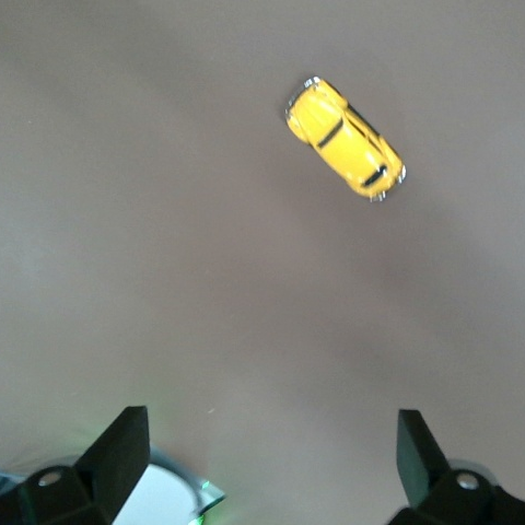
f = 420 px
To pick up the car, how wide is it across? Measure in centimetres. -> About 4.6 centimetres, judging by the image.
How long is the car in actual size? Measure in centimetres. -> Around 11.2 centimetres, longest side.
The car — depth? Measure in centimetres. -> Approximately 33.0 centimetres.
